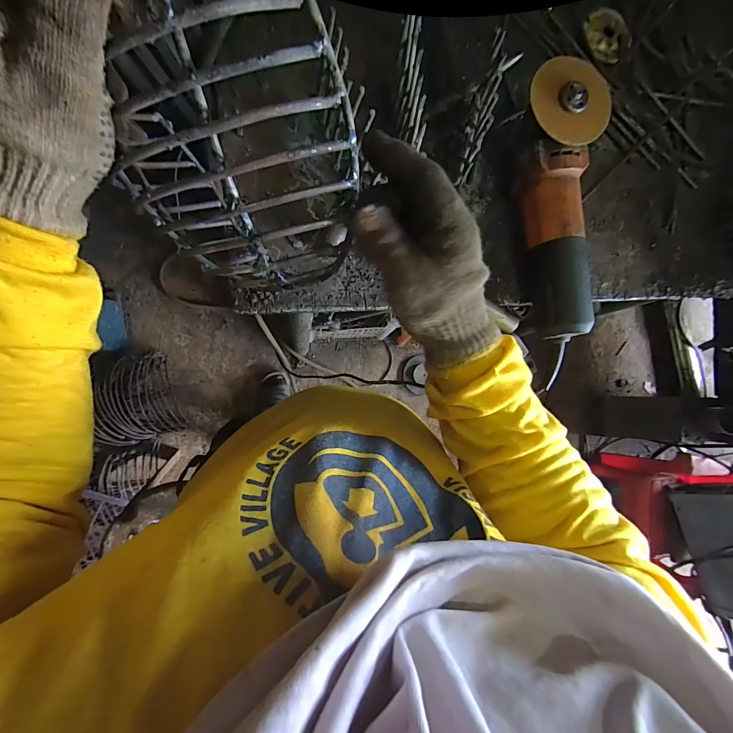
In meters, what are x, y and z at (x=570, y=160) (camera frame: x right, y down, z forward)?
(0.220, -0.220, 0.397)

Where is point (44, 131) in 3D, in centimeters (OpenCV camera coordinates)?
(-15.1, -11.0, 17.6)

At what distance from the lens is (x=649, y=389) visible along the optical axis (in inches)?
57.21

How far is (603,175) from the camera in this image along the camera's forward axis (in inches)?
18.75

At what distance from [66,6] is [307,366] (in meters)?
1.125

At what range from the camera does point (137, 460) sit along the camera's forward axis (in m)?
1.109

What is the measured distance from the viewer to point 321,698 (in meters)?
0.106

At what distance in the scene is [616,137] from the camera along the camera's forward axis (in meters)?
0.498

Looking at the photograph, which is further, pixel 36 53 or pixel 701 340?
pixel 701 340

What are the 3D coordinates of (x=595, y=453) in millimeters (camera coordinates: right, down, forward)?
(919, 355, 1427)

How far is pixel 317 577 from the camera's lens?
0.165m

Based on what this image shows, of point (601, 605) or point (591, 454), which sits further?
point (591, 454)

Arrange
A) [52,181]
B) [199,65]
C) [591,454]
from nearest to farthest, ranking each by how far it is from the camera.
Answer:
[52,181]
[199,65]
[591,454]

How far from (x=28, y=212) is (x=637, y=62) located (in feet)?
2.232

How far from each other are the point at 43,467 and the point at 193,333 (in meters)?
1.096

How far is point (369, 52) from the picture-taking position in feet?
1.424

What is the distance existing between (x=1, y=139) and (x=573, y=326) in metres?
0.456

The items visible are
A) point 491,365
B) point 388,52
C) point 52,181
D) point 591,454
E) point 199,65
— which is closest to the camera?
point 52,181

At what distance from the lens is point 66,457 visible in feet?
0.783

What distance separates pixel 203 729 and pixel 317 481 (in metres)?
0.124

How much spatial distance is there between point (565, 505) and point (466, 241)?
0.676 feet

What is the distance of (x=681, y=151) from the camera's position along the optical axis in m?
0.496

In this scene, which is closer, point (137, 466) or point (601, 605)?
point (601, 605)
